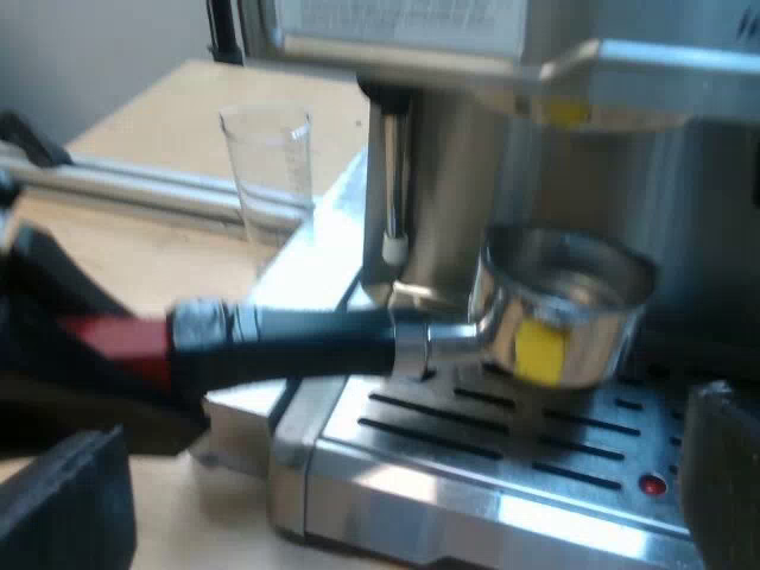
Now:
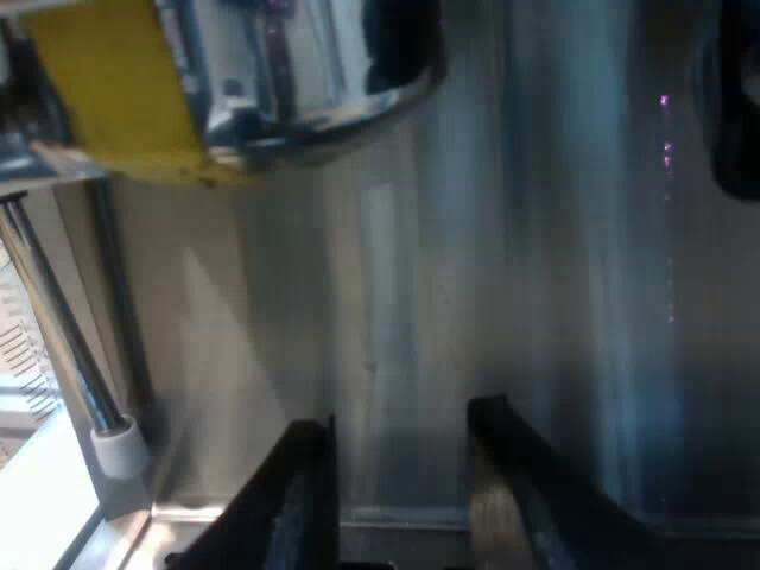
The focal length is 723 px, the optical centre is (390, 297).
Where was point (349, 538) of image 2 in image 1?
hidden
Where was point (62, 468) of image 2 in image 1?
[328, 252]
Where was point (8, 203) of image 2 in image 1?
[396, 111]
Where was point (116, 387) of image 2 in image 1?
[405, 215]
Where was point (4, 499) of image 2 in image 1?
[298, 263]
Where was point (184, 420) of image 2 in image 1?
[434, 240]
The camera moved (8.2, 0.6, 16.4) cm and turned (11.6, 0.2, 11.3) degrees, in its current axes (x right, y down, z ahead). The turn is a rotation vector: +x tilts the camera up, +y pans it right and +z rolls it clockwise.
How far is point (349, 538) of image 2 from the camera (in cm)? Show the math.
In image 1: hidden, so can't triangulate
Depth by eye ≈ 20.7 cm
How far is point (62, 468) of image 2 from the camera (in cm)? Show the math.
In image 1: (328, 252)
Lens distortion: small
Corrected for the turn = (328, 252) rotated by (-11.6, -0.2, -11.3) degrees = (332, 412)
Shift in x = 332 - 62 = 270 px
Pixels from centre = 332 - 390 = -58 px
Depth = (focal length × move right - pixels from centre × move ahead) / shift = (723 × 8.2 - (-58) × 16.4) / 270 = (5928.6 - (-951.2)) / 270 = 6879.8 / 270 = 25.5 cm
